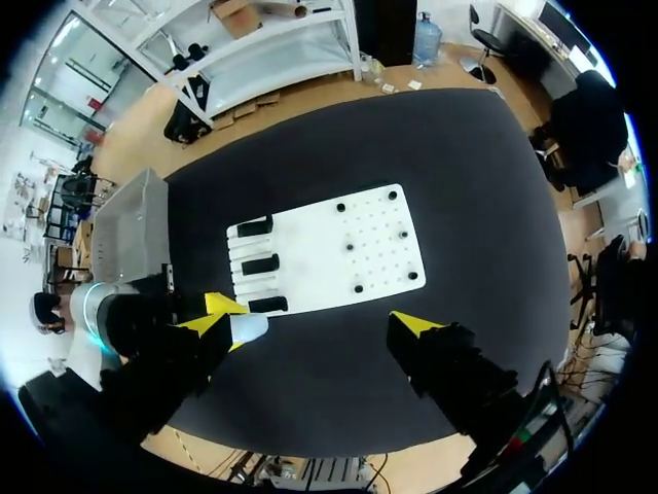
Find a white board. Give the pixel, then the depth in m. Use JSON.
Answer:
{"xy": [329, 252], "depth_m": 0.318}

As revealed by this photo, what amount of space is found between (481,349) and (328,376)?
0.855 feet

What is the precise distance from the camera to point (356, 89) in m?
1.197

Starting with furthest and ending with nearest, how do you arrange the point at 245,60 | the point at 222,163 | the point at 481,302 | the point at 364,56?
the point at 245,60, the point at 364,56, the point at 222,163, the point at 481,302

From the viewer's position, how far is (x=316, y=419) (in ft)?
0.929

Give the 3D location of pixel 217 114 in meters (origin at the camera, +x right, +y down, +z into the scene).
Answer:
(-0.735, -0.934, 1.304)

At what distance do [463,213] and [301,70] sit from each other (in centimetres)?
143.1

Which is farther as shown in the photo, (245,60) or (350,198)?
(245,60)

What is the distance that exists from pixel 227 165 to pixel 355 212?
0.267m

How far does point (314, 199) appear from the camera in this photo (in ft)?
1.119

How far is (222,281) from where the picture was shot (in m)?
0.353

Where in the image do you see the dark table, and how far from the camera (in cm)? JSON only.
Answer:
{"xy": [473, 206], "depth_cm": 28.6}

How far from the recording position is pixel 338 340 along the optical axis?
0.300 metres

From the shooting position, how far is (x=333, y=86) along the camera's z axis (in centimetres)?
122.8

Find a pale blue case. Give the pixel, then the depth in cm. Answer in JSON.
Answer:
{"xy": [249, 327], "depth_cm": 16.4}

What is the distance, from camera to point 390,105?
340 mm

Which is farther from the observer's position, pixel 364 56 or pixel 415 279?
pixel 364 56

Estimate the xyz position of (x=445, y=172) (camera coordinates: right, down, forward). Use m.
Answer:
(0.215, -0.113, 0.303)

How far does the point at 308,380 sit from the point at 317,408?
0.060 metres

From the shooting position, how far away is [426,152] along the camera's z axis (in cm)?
31.5
